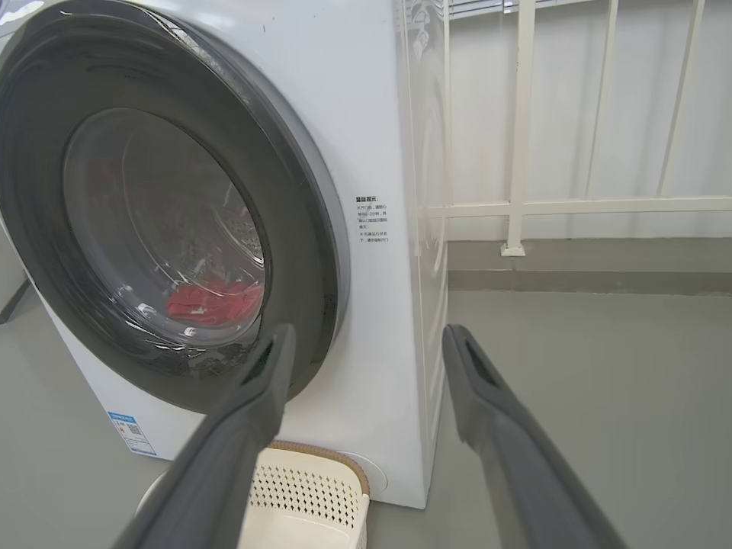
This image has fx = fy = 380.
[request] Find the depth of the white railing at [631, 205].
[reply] Approximately 103.9 cm
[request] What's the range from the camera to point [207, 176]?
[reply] Approximately 44.6 cm
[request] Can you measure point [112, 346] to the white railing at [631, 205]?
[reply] Approximately 125.8 cm
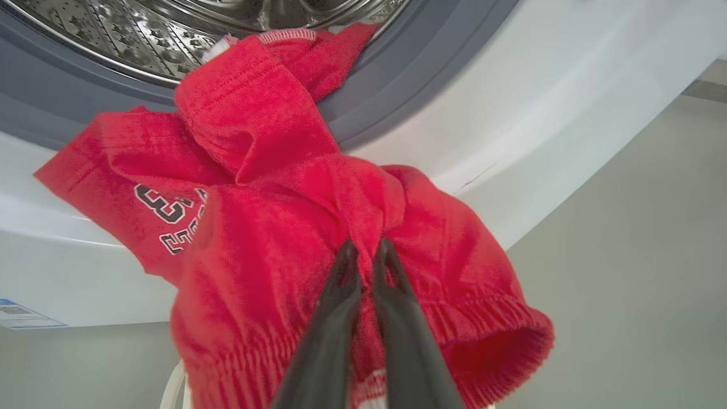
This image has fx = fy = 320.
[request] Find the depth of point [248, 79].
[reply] Approximately 15.7 cm
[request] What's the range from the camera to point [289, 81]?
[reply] Approximately 16.2 cm
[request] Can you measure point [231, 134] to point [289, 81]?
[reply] Approximately 4.1 cm
